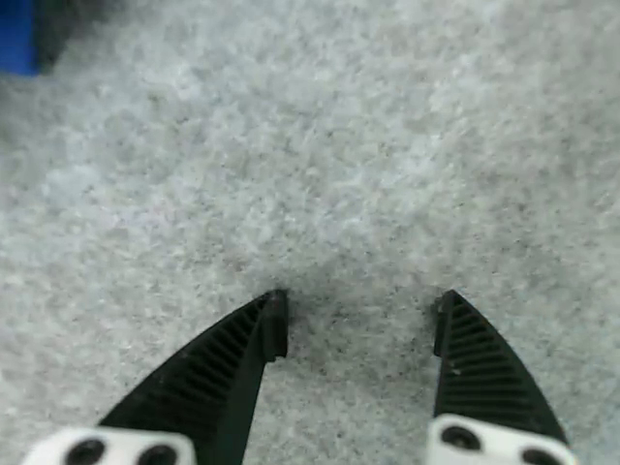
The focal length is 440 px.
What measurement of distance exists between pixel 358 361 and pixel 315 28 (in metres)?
0.09

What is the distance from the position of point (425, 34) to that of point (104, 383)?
122mm

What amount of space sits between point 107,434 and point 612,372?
141mm

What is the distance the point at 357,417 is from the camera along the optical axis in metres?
0.13

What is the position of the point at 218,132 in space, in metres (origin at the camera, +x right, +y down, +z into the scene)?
(-0.019, -0.022, 0.101)

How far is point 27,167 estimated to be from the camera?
0.10m

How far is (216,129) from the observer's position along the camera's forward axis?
0.10 metres

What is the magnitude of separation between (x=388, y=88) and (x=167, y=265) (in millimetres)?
69

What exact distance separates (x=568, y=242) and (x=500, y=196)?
0.081 feet

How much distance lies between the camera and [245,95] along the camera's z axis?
99 mm

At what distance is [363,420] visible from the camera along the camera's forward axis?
135 millimetres

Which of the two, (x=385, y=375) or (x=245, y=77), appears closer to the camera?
(x=245, y=77)

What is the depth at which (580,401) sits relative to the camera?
13.8 centimetres

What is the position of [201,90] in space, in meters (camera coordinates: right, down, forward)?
(-0.022, -0.031, 0.098)

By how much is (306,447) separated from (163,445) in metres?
0.08

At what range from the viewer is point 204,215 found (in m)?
0.11

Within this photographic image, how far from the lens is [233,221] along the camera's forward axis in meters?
0.11

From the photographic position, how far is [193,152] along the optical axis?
4.04 inches

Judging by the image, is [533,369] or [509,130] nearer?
[509,130]

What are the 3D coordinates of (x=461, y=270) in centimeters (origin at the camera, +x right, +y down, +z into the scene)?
(4.3, 1.1, 11.8)
